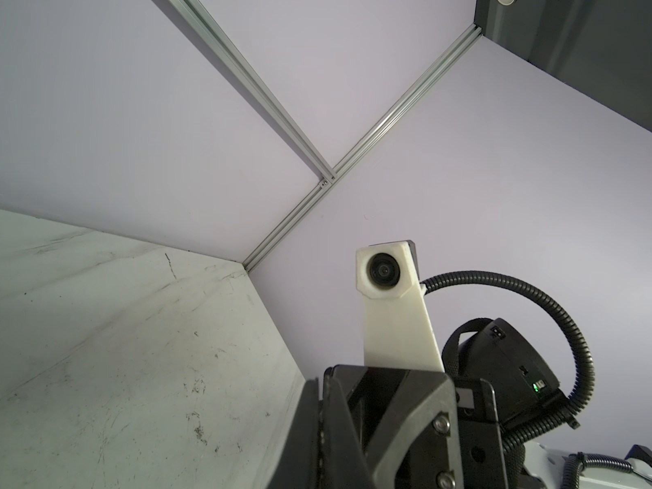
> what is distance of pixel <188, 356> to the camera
That's 481 millimeters.
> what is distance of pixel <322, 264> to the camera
That's 825 millimeters.
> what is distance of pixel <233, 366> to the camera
That's 551 millimeters.
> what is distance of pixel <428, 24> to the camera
That's 656 millimeters.
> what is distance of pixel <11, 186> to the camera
That's 399 millimeters.
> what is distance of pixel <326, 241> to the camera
That's 833 millimeters.
